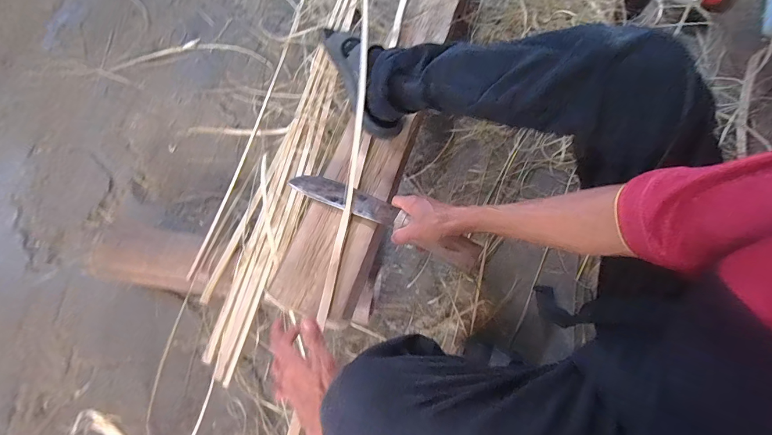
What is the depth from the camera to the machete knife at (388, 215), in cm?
52.9
